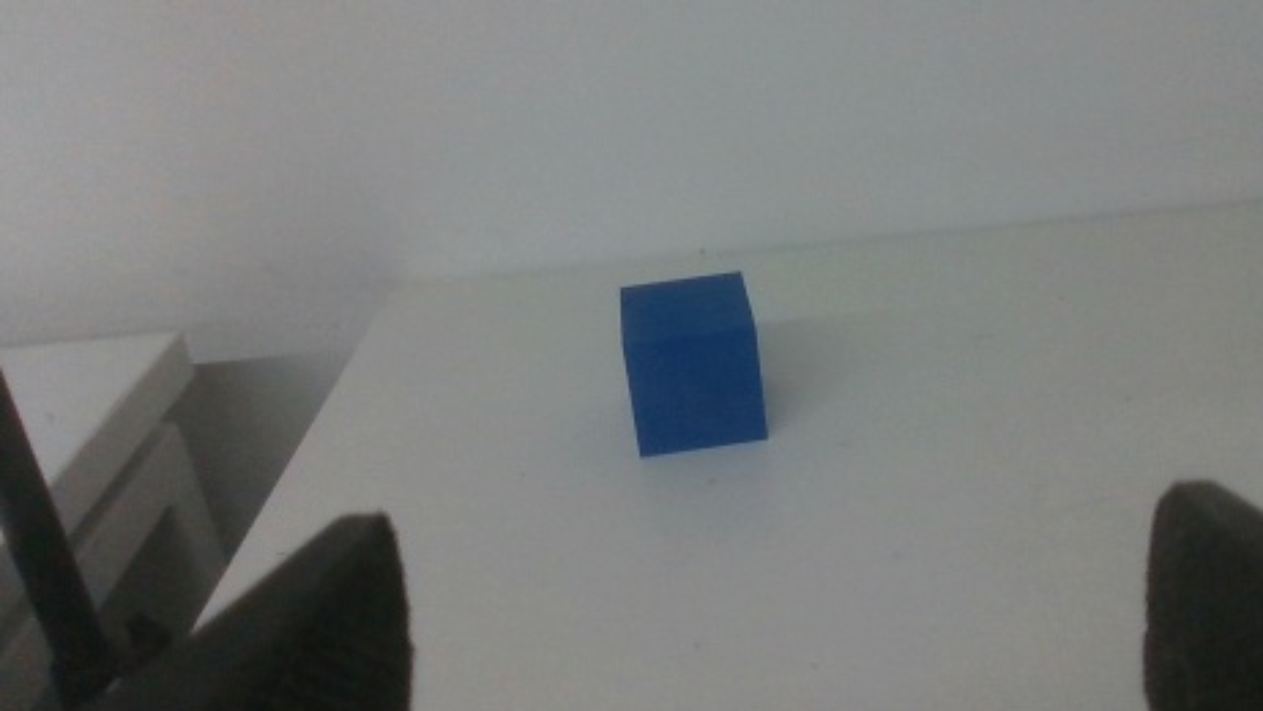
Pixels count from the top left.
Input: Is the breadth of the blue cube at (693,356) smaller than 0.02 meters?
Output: No.
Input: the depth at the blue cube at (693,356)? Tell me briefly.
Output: The camera sees the blue cube at (693,356) at a depth of 0.469 meters.
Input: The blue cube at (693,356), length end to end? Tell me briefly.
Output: The estimated length of the blue cube at (693,356) is 0.070 meters.
